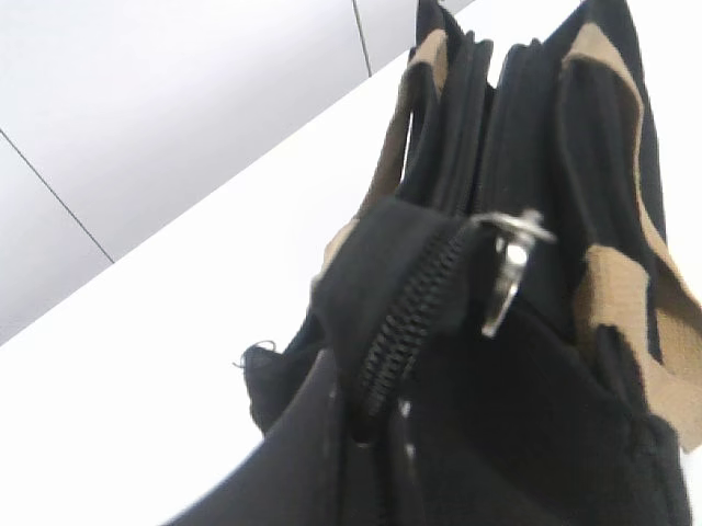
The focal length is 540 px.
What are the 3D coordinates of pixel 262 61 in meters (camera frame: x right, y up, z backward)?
(-0.093, 0.188, -0.547)

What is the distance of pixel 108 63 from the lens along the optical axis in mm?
459

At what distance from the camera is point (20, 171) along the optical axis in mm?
452

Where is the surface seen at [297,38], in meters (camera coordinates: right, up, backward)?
(-0.058, 0.216, -0.558)

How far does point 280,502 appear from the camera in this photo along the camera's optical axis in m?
0.07

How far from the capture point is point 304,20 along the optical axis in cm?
55.7

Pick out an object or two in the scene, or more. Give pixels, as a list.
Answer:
- zipper (410, 317)

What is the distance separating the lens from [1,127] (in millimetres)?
427

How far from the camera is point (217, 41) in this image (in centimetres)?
51.3

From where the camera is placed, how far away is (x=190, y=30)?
0.49 meters

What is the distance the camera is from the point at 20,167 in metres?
0.45
